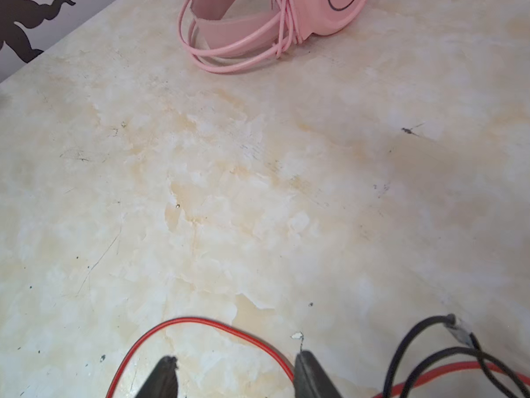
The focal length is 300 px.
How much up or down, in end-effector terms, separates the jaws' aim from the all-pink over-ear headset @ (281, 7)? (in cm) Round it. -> up 11
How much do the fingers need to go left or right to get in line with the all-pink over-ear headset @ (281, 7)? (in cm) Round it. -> right 5
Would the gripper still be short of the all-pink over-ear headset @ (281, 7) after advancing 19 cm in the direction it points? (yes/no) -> yes
